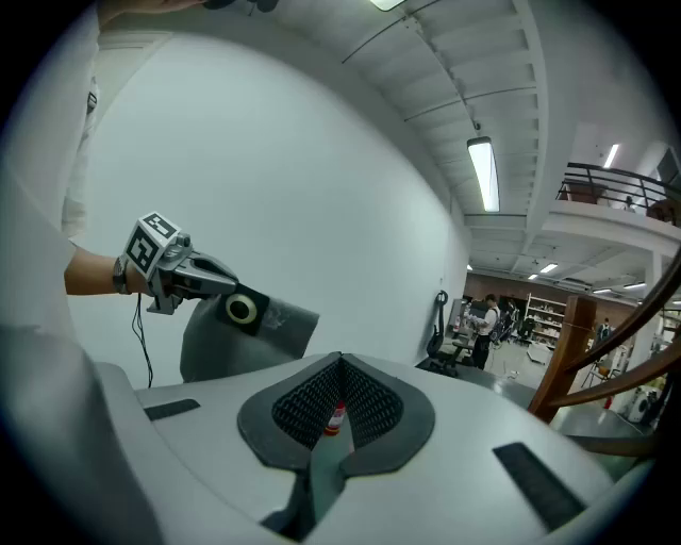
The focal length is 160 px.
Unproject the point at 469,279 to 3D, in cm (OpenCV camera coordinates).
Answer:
(554.4, 27.3, 601.7)

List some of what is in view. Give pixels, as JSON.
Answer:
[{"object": "round yellowish ring", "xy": [242, 310]}]

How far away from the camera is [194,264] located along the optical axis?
0.226m

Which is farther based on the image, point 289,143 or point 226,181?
point 289,143

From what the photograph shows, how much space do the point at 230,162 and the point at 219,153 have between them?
5.4 centimetres

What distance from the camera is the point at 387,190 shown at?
1023mm

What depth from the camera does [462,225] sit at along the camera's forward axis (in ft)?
7.878

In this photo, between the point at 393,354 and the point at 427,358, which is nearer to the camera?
the point at 393,354

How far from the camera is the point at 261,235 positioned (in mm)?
587

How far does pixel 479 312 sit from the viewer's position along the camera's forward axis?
164.23 inches

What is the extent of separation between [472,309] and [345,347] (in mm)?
5425

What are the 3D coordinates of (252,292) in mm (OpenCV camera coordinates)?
(-153, 32, 248)

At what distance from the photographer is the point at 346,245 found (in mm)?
869

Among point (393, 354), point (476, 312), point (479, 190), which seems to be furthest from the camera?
point (476, 312)

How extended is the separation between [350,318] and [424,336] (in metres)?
1.458

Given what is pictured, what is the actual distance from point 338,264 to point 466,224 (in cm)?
294.3

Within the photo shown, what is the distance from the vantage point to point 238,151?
461 mm

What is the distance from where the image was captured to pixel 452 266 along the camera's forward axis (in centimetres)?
224.2
